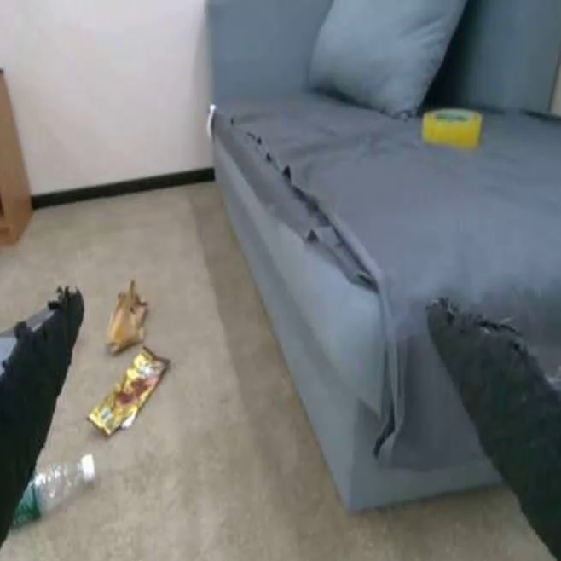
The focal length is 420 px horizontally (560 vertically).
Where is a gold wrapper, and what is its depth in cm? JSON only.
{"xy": [132, 390], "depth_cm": 89.1}
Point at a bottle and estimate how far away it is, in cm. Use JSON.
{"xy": [53, 484], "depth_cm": 68.5}
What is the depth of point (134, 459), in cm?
76.9
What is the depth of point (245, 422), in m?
0.819
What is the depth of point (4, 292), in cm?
128.3
